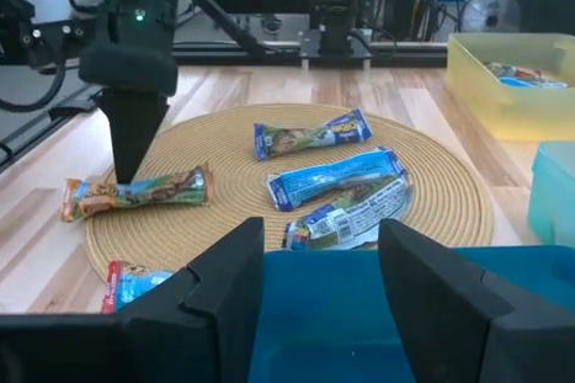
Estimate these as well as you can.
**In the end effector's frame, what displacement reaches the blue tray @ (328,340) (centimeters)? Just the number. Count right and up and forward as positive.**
(+1, -13, +9)

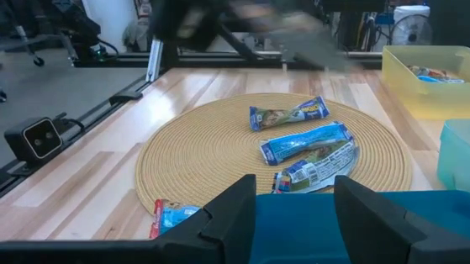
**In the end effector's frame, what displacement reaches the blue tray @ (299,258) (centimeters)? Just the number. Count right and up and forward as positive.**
(+1, -13, +9)

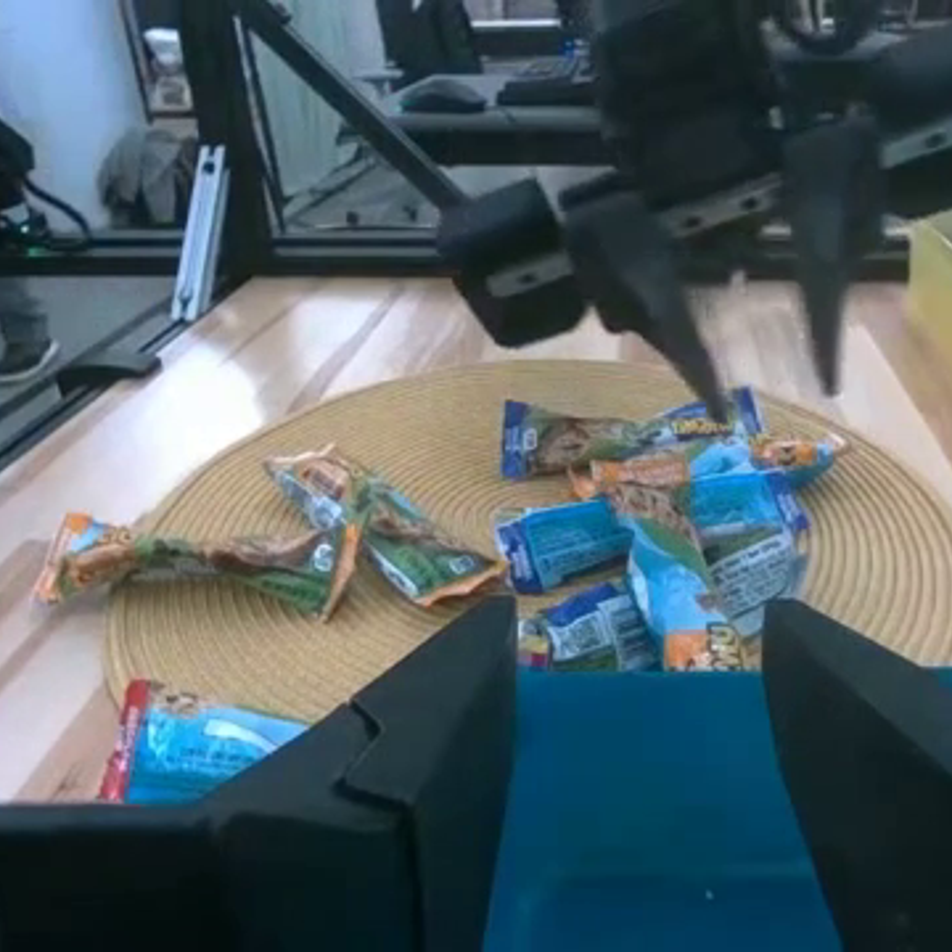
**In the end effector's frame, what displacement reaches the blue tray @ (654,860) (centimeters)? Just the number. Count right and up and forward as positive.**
(+2, -12, +9)

